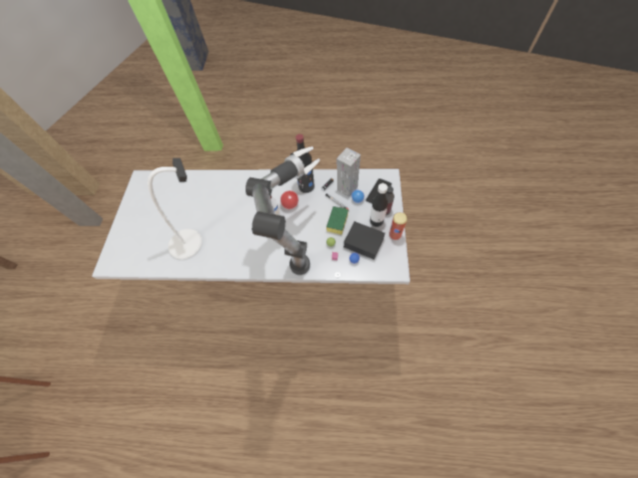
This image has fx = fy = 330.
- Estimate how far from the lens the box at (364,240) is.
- 1.28 m
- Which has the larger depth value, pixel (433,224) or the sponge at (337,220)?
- pixel (433,224)
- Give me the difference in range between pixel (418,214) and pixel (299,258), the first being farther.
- 1.24 m
